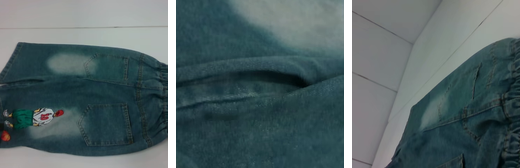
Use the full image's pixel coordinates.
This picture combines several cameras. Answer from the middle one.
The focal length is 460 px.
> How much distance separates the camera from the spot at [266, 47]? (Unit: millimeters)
approximately 327mm
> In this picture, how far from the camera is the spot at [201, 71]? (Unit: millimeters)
approximately 244mm
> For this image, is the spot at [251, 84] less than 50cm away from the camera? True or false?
true
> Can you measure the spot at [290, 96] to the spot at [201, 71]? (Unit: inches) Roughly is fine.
approximately 2in
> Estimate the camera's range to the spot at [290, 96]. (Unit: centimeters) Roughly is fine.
approximately 27cm
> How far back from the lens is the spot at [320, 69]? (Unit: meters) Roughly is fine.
approximately 0.31m
